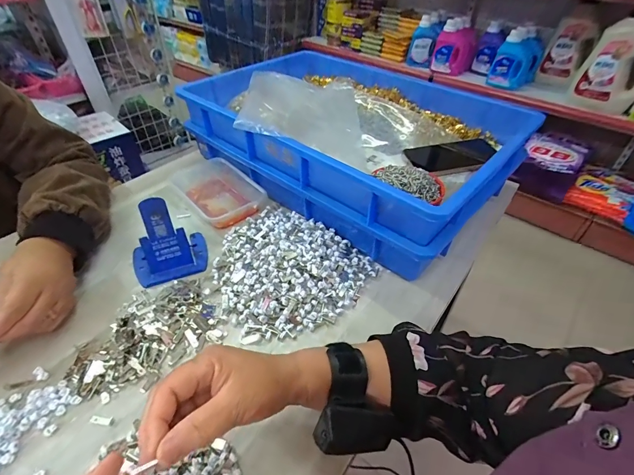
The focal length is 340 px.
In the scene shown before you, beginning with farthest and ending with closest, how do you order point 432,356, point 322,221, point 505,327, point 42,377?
point 505,327 > point 322,221 > point 42,377 > point 432,356

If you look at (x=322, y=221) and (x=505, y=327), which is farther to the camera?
(x=505, y=327)

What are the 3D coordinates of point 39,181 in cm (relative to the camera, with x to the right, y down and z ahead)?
(-41.6, -8.4, 50.9)

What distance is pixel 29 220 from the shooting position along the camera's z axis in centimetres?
45.0

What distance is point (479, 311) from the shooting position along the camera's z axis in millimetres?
1843

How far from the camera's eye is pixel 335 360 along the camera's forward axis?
12.25 inches

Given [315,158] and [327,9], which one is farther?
[327,9]

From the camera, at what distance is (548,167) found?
130.4 cm

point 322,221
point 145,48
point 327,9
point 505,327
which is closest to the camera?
point 322,221

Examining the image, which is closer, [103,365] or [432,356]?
[432,356]

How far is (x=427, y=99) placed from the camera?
64.1 centimetres

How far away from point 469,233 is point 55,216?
0.674 meters

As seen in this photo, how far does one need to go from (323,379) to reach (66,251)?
1.228ft

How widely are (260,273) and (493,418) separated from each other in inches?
11.88

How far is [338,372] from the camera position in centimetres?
30.2

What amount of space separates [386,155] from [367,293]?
10.29 inches

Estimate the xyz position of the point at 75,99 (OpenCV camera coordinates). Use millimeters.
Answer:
(-1034, -590, 1455)

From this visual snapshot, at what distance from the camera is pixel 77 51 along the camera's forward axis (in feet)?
4.490

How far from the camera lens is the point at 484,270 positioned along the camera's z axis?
1.770 metres

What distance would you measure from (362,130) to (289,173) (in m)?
0.189

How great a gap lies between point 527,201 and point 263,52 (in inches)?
67.07

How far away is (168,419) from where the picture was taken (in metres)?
0.236

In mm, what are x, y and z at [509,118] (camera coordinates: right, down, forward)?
(343, -212, 605)
